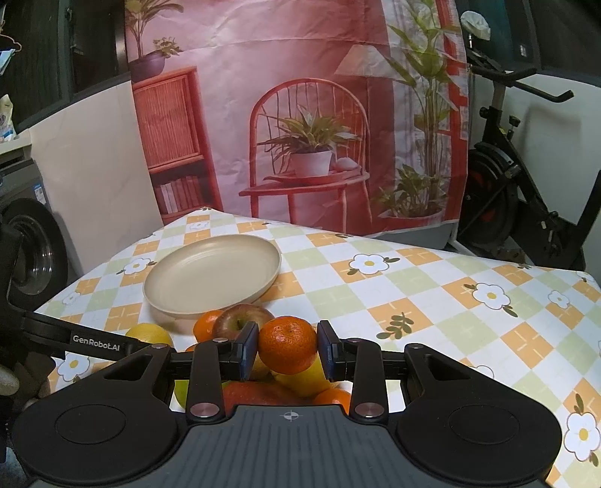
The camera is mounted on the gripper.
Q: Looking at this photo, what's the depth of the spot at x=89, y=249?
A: 114.1 cm
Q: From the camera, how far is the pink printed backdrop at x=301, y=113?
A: 80.4 cm
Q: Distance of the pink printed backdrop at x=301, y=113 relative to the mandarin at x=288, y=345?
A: 84.7 cm
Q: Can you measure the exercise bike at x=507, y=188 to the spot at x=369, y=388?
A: 126.2 cm
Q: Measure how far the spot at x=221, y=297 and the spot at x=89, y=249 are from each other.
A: 119.7 cm
